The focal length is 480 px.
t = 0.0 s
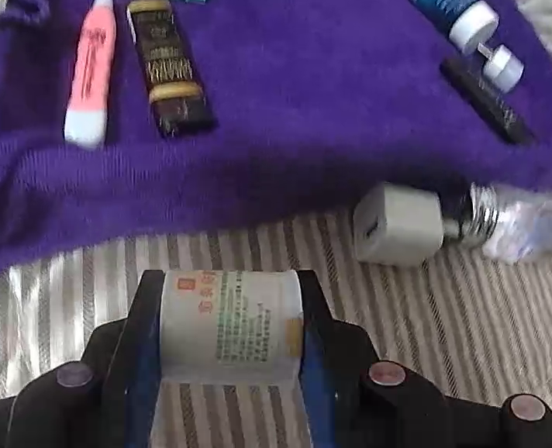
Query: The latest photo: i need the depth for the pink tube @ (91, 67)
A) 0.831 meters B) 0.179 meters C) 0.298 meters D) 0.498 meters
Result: B
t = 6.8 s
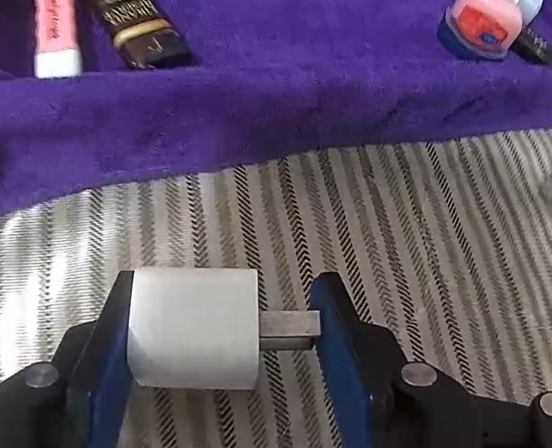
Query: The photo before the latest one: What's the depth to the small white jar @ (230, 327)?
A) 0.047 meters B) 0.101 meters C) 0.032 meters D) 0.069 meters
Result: B
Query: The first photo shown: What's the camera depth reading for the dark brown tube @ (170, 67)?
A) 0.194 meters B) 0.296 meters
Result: A
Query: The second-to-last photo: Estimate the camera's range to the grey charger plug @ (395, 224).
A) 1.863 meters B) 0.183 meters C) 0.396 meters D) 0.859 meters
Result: B
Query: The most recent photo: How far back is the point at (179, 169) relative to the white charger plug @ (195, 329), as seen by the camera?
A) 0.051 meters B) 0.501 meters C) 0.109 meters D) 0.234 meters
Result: A
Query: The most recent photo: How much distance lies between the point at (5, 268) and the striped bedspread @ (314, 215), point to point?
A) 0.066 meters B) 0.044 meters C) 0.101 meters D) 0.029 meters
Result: C
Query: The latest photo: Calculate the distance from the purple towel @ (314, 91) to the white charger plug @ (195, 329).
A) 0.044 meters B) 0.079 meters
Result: B
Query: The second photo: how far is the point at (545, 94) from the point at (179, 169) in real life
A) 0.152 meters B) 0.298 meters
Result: A
